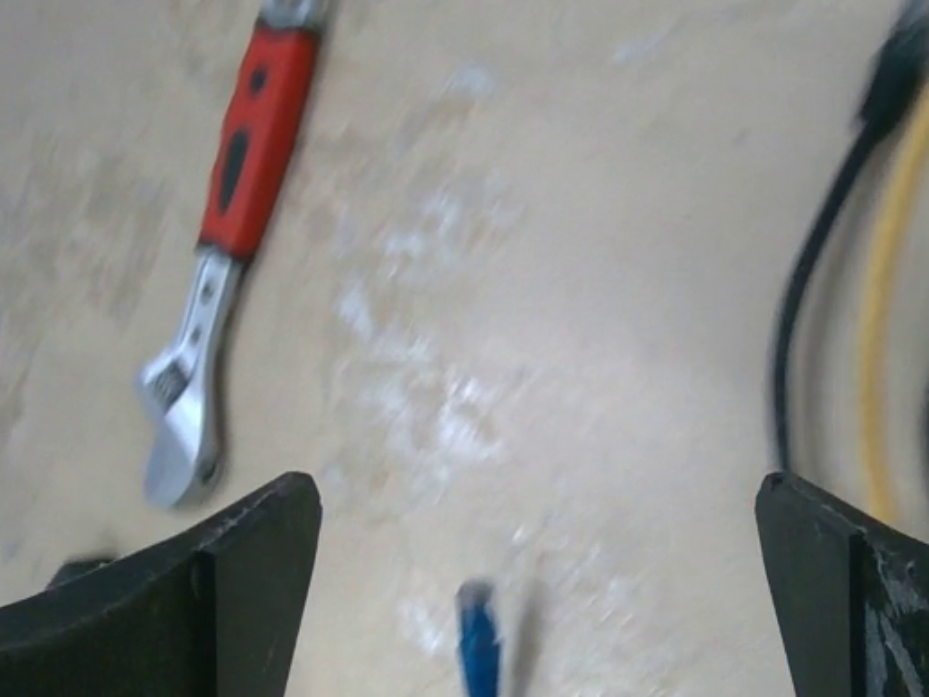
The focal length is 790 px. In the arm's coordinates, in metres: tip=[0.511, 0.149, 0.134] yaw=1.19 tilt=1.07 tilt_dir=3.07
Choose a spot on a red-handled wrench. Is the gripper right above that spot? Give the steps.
Red-handled wrench: at (258, 139)
Going straight down, the gripper lands at: (719, 543)
Offset right in the picture ≈ -0.186 m
Offset up in the picture ≈ 0.173 m
Picture right, in the arm's axes = (cos(yaw), sin(yaw)) = (cos(1.19), sin(1.19)) = (0.372, 0.928)
Picture up, in the arm's axes = (-sin(yaw), cos(yaw)) = (-0.928, 0.372)
Move = offset right * picture right + offset up * picture up = -0.186 * (0.372, 0.928) + 0.173 * (-0.928, 0.372) = (-0.230, -0.108) m
New position = tip + move = (0.511, 0.149) + (-0.230, -0.108) = (0.281, 0.041) m
Distance to move = sqrt((-0.230)^2 + (-0.108)^2) = 0.254 m
Lined up (within 0.02 m)? 0.254 >= 0.02, so no
